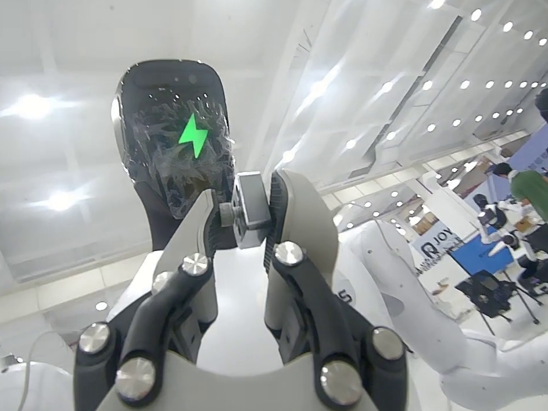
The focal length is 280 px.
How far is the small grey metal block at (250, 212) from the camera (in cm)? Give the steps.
Actual size ≈ 3.3 cm
Opposite edges: (244, 172), (255, 246)
Size in pixels = √((255 − 244)² + (246 − 172)²) = 75 px
Depth = focal length × actual size / size in pixels = 280 × 3.3 / 75 = 12.3 cm
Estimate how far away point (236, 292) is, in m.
0.262
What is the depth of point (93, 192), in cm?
434.4
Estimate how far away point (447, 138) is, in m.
7.031
